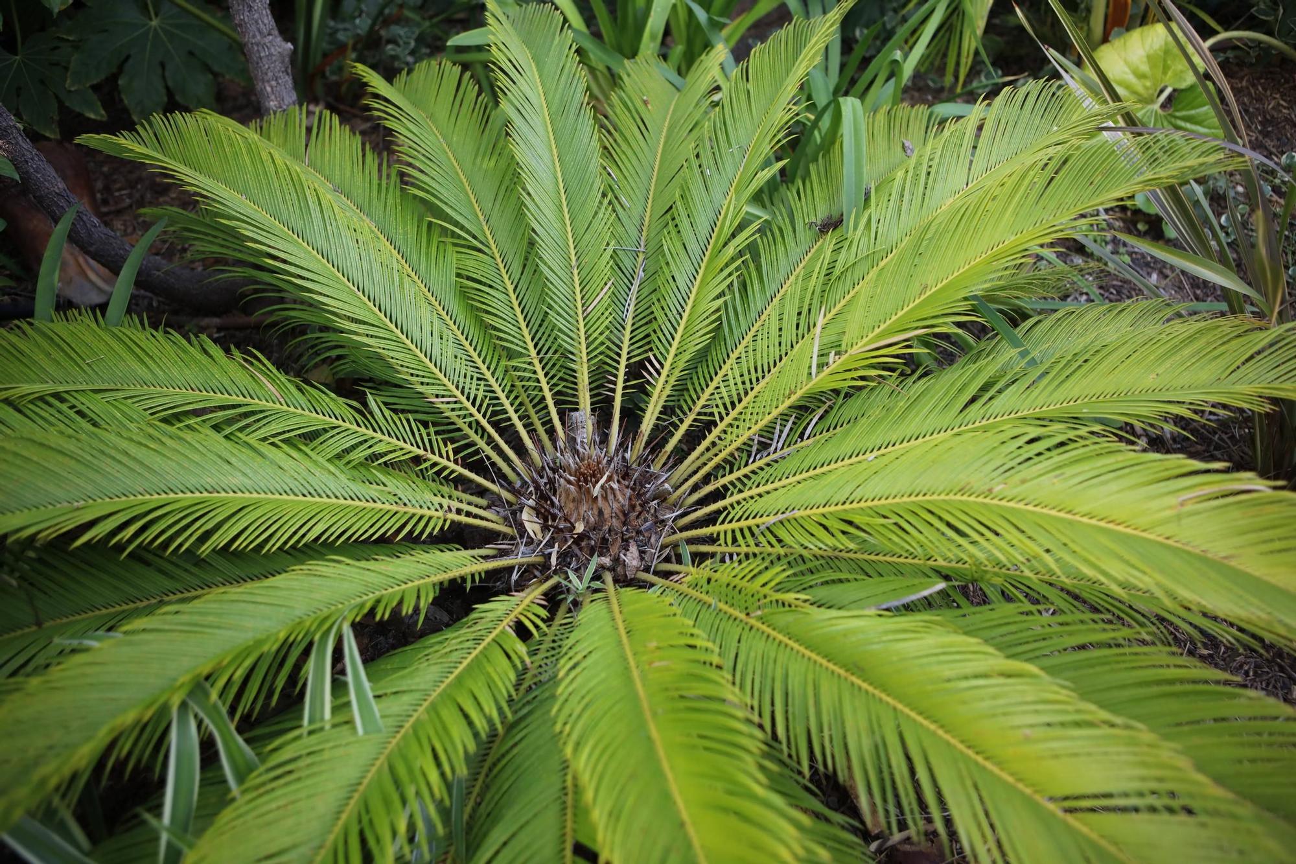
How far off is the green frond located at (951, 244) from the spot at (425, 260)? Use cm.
62.9 cm
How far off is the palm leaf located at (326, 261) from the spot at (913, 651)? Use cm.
75.5 cm
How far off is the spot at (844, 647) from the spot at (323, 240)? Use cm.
72.3 cm
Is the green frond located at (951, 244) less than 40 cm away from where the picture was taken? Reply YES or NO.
NO
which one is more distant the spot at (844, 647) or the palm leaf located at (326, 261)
the palm leaf located at (326, 261)
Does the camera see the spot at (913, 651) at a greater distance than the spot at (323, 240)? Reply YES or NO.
NO
